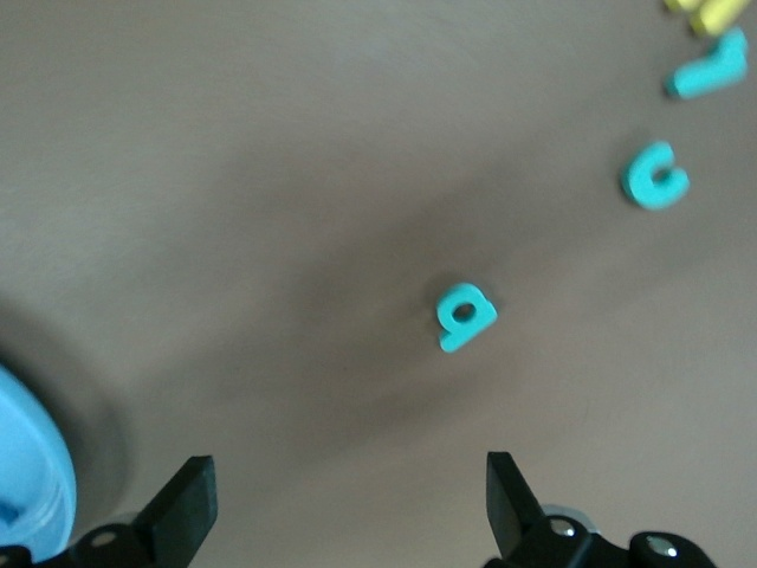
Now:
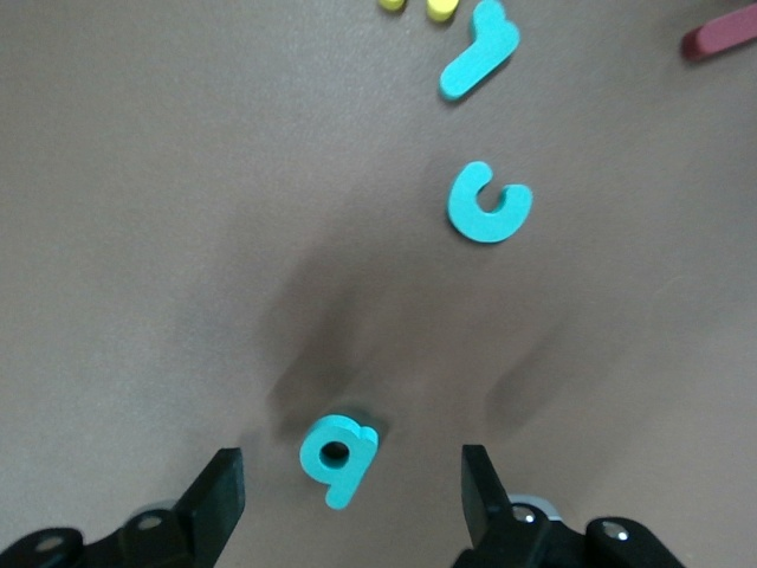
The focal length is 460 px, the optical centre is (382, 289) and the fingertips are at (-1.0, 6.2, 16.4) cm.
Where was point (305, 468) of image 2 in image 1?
[439, 314]
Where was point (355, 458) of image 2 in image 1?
[477, 319]
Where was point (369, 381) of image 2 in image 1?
[504, 270]
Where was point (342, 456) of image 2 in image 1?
[466, 315]
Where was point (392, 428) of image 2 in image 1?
[508, 307]
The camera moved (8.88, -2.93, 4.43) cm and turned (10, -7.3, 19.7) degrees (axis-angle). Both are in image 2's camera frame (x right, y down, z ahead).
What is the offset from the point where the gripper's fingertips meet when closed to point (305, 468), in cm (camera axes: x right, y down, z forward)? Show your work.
In image 1: (439, 314)
Lens distortion: small
Without the rotation = (439, 314) rotated by (-10, 7.3, -19.7) degrees = (520, 364)
Shift in x = 520 − 305 = 215 px
Pixels from centre = 520 − 382 = 138 px
Depth = (focal length × move right − pixels from centre × move ahead) ÷ shift = (460 × 8.88 − 138 × 4.43) ÷ 215 = (4084.8 − 611.34) ÷ 215 = 3473.46 ÷ 215 = 16.2 cm
Right of the camera = (x − centre x) × depth ÷ focal length = (305 − 382) × 16.2 ÷ 460 = -2.7 cm
Down from the camera = (y − centre y) × depth ÷ focal length = (468 − 289) × 16.2 ÷ 460 = 6.3 cm
Offset = (right, down, depth) − fingertips = (-2.7, 6.3, 16.2) − (-1.0, 6.2, 16.4) = (-1.7, 0.1, -0.2) cm
Between the fingers? yes
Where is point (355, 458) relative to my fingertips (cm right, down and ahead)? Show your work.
In image 1: (477, 319)
Lens distortion: small
Without the rotation = (477, 319) rotated by (-10, 7.3, -19.7) degrees = (561, 356)
Shift in x = 561 − 355 = 206 px
Pixels from centre = 561 − 382 = 179 px
Depth = (focal length × move right − pixels from centre × move ahead) ÷ shift = (460 × 8.88 − 179 × 4.43) ÷ 206 = (4084.8 − 792.97) ÷ 206 = 3291.83 ÷ 206 = 16.0 cm
Right of the camera = (x − centre x) × depth ÷ focal length = (355 − 382) × 16.0 ÷ 460 = -0.9 cm
Down from the camera = (y − centre y) × depth ÷ focal length = (458 − 289) × 16.0 ÷ 460 = 5.9 cm
Offset = (right, down, depth) − fingertips = (-0.9, 5.9, 16.0) − (-1.0, 6.2, 16.4) = (0.1, -0.3, -0.4) cm
Between the fingers? yes
